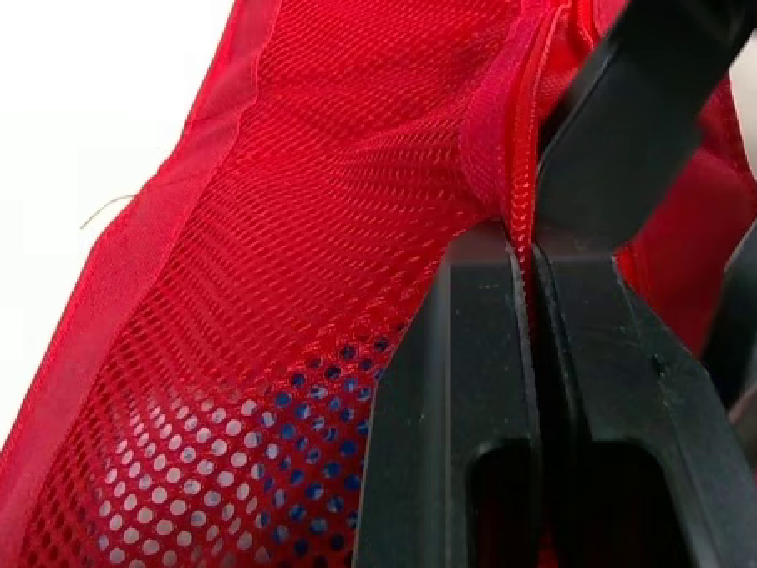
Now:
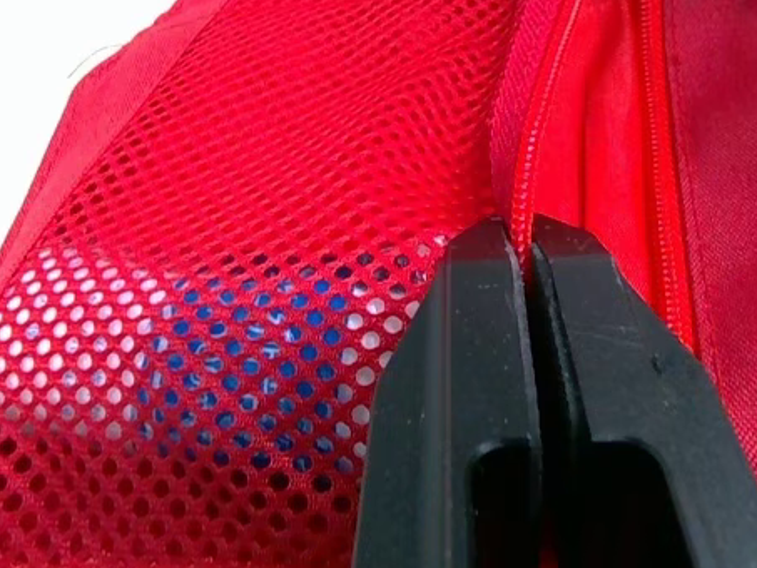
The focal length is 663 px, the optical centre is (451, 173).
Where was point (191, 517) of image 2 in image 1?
out of view
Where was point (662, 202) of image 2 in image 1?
hidden
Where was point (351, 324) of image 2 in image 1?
hidden
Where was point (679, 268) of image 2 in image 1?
hidden
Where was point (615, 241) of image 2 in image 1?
hidden
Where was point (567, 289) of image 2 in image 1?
on the gripper
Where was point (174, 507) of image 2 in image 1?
out of view
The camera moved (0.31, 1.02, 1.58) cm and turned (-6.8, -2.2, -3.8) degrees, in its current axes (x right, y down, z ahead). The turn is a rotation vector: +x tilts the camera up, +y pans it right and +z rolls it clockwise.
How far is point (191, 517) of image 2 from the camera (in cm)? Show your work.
Match in image 1: out of view, so can't triangulate
Estimated depth ≈ 9.2 cm
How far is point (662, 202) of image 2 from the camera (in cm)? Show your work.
Match in image 1: hidden, so can't triangulate
Estimated depth ≈ 11.9 cm
